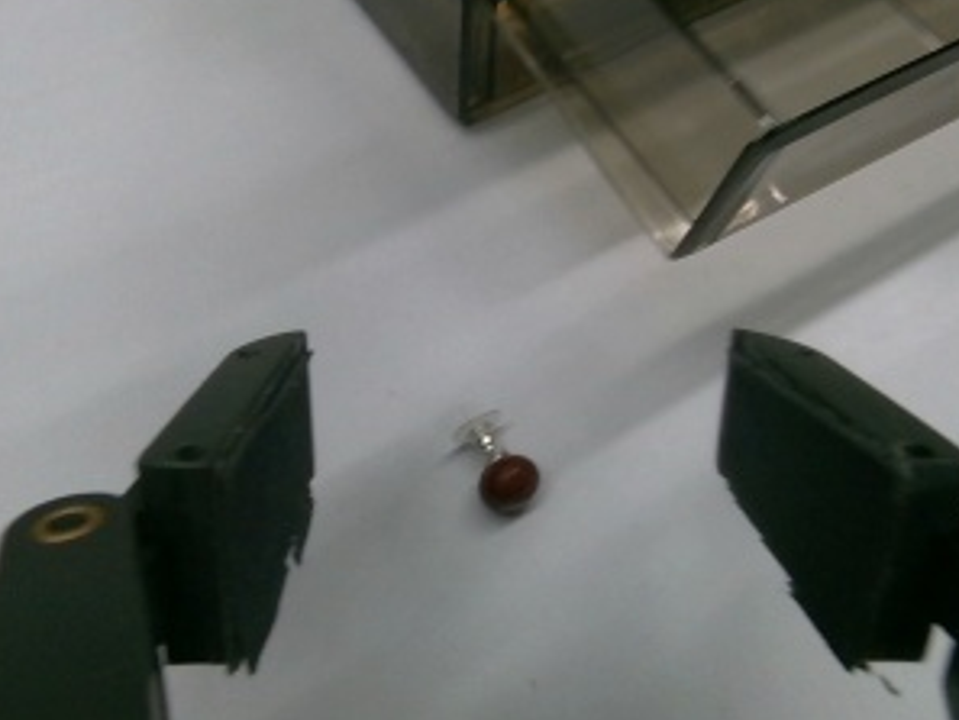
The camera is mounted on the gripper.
From this photo, how wide is the small red bead at pixel [508, 479]? (in cm)

~1.1 cm

Tell me the distance from the camera to the small red bead at pixel [508, 479]. (in cm)

~12.7 cm

